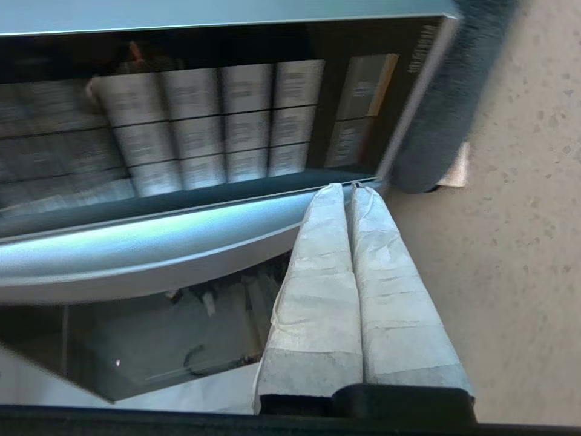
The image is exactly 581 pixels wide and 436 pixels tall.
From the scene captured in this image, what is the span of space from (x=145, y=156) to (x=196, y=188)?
3.3 centimetres

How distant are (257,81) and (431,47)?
7.4cm

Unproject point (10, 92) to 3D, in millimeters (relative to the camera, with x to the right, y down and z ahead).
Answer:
(-88, -39, 125)

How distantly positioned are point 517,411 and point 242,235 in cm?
16.4

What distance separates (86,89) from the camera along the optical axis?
13.0cm

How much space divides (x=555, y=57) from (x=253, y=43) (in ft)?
0.345

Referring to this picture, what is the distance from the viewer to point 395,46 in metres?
0.154

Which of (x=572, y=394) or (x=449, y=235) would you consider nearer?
(x=572, y=394)

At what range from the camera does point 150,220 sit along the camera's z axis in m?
0.191

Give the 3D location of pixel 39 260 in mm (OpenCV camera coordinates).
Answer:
(-111, 19, 176)

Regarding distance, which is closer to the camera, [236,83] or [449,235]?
[236,83]

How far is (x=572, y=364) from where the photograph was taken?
151 mm

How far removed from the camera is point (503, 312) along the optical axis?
0.598ft

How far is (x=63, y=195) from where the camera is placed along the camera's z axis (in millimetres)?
167

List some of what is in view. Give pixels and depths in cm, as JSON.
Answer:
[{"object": "curved silver handle", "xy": [100, 242], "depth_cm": 18.2}, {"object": "button panel", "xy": [208, 120], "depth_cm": 15.8}]

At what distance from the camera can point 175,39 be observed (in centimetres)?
12.6

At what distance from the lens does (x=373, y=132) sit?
194 millimetres
